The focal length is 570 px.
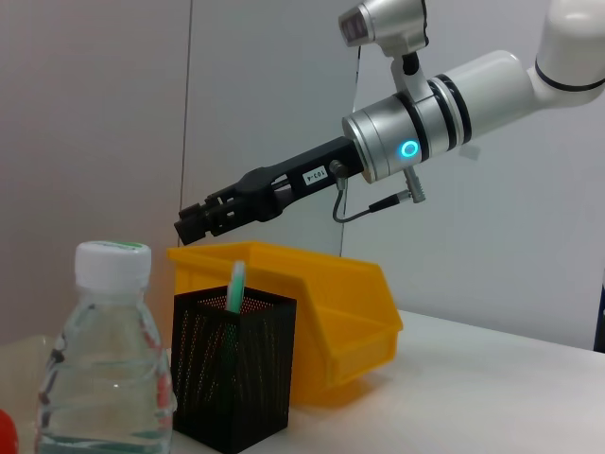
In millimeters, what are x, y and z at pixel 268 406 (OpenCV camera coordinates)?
(-22, 142, 464)

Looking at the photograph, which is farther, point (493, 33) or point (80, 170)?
point (493, 33)

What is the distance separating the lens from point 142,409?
0.250m

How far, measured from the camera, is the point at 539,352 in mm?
767

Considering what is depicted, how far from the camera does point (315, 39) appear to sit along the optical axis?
32.99 inches

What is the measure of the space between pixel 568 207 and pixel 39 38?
716mm

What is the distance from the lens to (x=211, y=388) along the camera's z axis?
0.439 metres

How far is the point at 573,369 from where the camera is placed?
70.5 cm

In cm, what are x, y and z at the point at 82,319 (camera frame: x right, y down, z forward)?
(-9.2, 3.9, 25.0)

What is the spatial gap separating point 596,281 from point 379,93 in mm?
434

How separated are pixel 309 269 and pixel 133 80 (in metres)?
0.275

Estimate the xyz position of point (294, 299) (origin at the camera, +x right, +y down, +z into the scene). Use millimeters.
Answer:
(-1, 58, 475)

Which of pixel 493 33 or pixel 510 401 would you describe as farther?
pixel 493 33

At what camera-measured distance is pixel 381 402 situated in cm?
55.8

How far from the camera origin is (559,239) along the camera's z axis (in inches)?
33.38

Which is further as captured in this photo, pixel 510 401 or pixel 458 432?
pixel 510 401

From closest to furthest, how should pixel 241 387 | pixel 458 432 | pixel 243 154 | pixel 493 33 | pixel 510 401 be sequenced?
pixel 241 387 → pixel 458 432 → pixel 510 401 → pixel 243 154 → pixel 493 33

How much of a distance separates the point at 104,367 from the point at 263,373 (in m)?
0.220

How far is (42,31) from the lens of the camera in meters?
0.486

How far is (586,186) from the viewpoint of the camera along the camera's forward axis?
0.829m

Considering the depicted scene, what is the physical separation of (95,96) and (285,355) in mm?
294

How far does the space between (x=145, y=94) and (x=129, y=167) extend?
0.252 feet

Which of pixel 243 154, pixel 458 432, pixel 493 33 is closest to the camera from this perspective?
pixel 458 432
